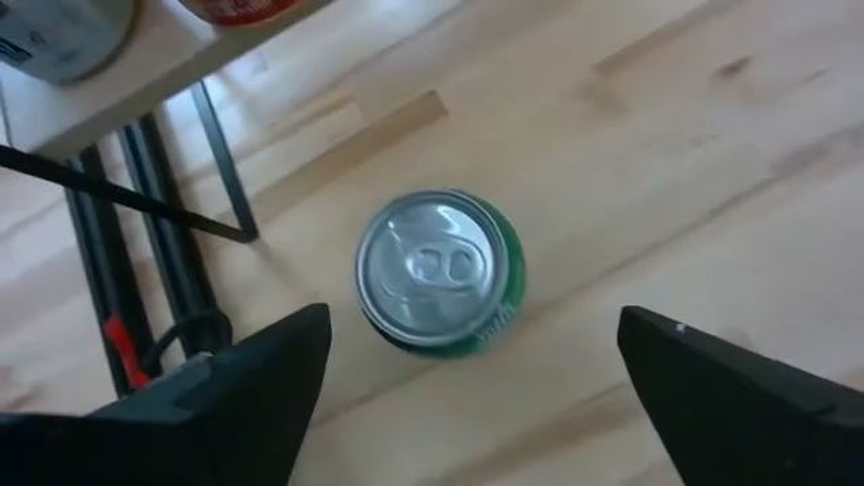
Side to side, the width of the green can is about 6 cm.
